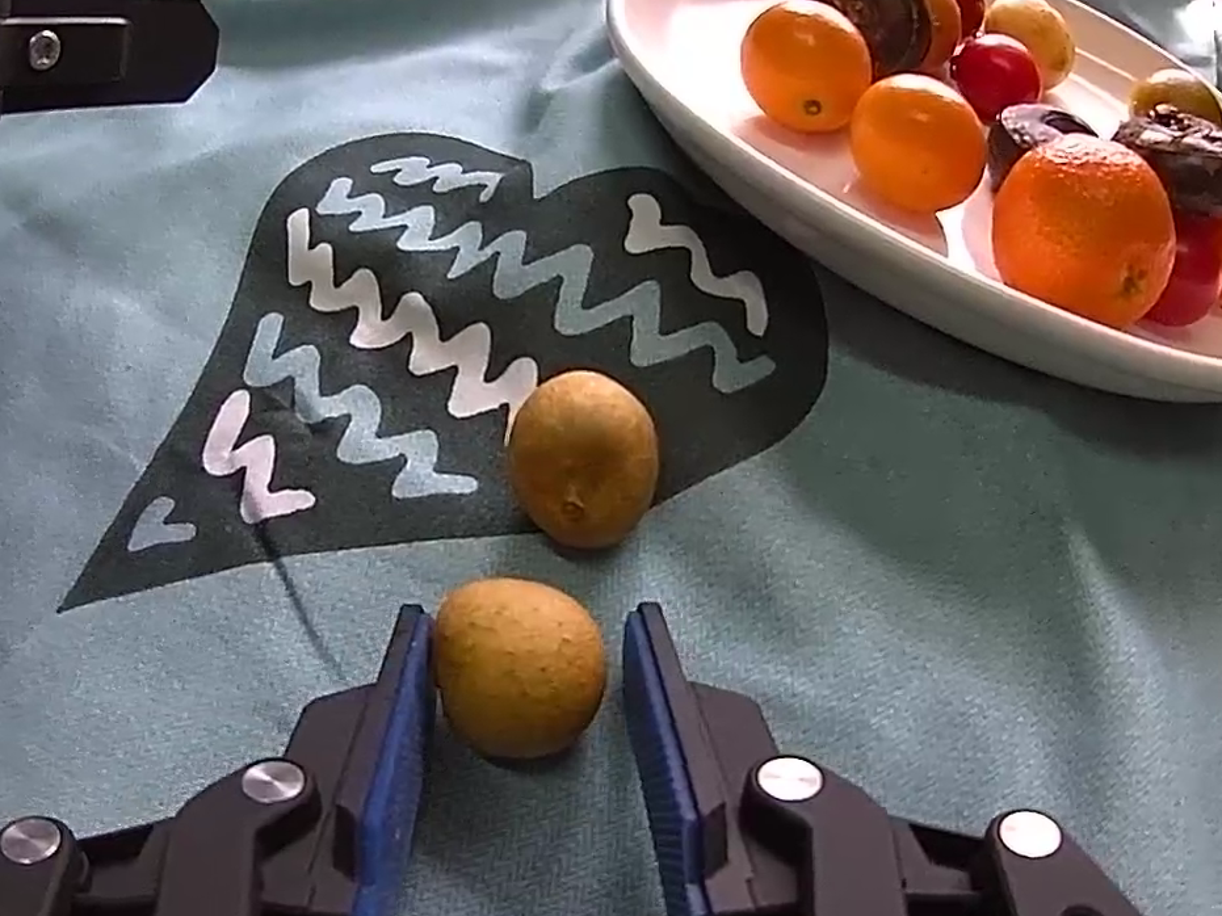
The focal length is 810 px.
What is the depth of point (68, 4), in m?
0.09
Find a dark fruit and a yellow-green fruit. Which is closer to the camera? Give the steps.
Dark fruit: pixel (1200, 163), depth ~ 13.3 cm
Yellow-green fruit: pixel (515, 648), depth ~ 10.7 cm
Comparison: 10.7 < 13.3
Closer: yellow-green fruit
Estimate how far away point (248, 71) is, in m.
0.26
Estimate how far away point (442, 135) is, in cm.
22.2
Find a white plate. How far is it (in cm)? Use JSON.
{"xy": [683, 9], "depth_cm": 23.8}
